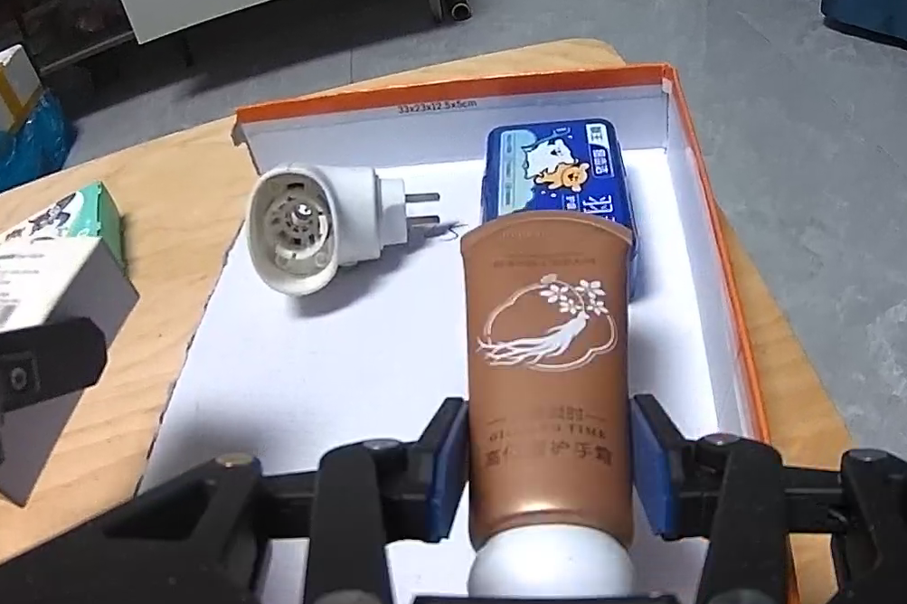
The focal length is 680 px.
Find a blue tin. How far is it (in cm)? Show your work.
Pixel: (560, 169)
Edge pixels: (482, 201), (630, 201)
Span in the image = 630 - 482 = 148 px
Real span ≈ 6.1 cm
Distance from the camera = focal length * real span / span in the image = 680 * 6.1 / 148 = 28.0 cm
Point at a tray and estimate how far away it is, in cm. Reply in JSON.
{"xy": [449, 93], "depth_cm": 32.5}
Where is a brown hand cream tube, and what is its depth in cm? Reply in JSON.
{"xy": [545, 341], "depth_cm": 14.4}
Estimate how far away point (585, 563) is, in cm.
10.4
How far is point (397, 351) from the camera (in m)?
0.265
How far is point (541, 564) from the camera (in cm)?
10.3
